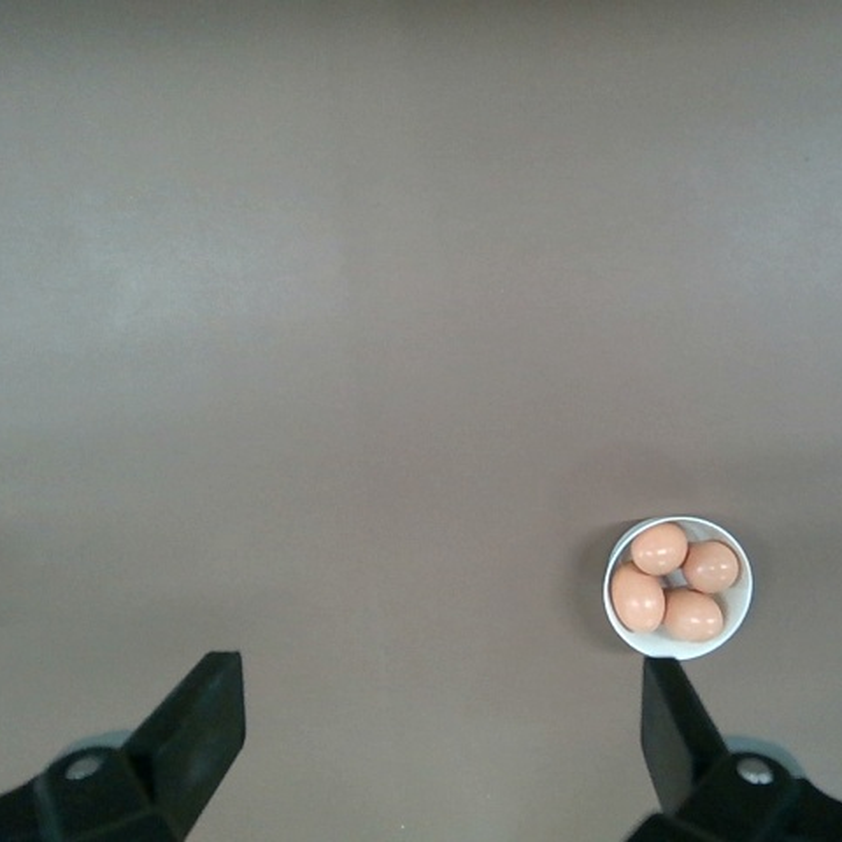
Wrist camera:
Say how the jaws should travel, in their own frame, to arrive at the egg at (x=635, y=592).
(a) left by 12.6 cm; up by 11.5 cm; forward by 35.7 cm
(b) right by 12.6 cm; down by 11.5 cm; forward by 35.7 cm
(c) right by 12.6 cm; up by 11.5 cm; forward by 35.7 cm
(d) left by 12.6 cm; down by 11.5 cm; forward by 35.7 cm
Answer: b
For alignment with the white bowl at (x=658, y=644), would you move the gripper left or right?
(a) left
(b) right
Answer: b
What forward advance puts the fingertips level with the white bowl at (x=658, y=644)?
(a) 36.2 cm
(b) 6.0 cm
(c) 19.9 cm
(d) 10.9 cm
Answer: a
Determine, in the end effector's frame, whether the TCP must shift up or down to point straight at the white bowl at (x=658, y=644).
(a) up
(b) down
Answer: b
